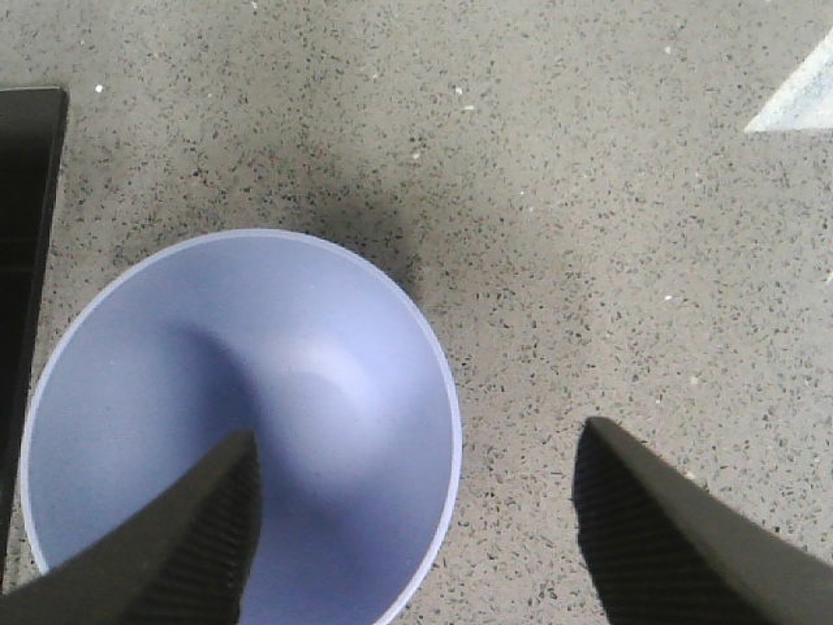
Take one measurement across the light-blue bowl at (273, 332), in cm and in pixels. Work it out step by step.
Actual size ≈ 14.6 cm
Opposite edges: (46, 369), (458, 478)
Size in pixels = √((458 − 46)² + (478 − 369)²) = 426 px
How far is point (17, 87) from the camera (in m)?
0.337
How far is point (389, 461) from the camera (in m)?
0.267
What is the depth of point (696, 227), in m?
0.298
